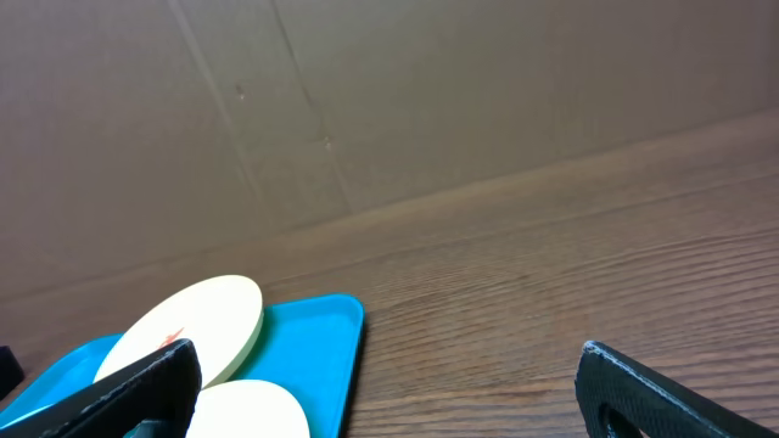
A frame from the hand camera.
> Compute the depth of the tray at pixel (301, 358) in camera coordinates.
37.9 centimetres.
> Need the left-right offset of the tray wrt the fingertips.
Left 8.3 centimetres.
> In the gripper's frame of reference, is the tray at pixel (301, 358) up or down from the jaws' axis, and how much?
Down 21.0 centimetres.
